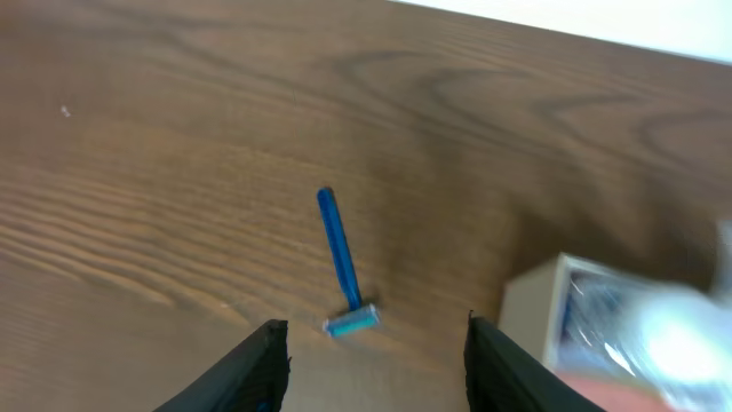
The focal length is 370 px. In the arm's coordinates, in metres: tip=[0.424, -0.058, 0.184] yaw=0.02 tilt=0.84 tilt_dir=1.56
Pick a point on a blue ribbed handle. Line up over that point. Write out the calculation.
Blue ribbed handle: at (326, 199)
Where the gripper would land: (356, 350)
Error right in the picture ~ -0.028 m
Error up in the picture ~ 0.118 m
Picture right, in the arm's axes = (cos(yaw), sin(yaw)) = (cos(0.02), sin(0.02)) = (1.000, 0.020)
Picture up, in the arm's axes = (-sin(yaw), cos(yaw)) = (-0.020, 1.000)
Move = error right * picture right + error up * picture up = -0.028 * (1.000, 0.020) + 0.118 * (-0.020, 1.000) = (-0.030, 0.117) m
Target = tip + move = (0.424, -0.058) + (-0.030, 0.117) = (0.394, 0.059) m
Length of the move = sqrt((-0.030)**2 + 0.117**2) = 0.121 m
Lined up before the move (within 0.02 m)? 0.121 >= 0.02, so no
